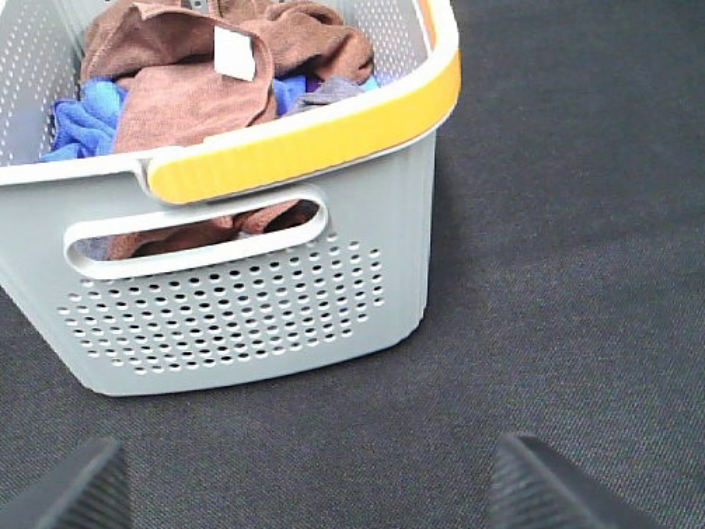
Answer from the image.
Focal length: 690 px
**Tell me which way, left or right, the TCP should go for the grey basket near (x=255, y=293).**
left

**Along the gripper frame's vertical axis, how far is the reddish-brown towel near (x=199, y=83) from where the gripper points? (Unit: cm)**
up by 4.5 centimeters

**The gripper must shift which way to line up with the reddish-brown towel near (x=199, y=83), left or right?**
left

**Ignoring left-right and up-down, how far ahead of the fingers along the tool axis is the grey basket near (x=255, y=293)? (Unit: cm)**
24.1 centimeters

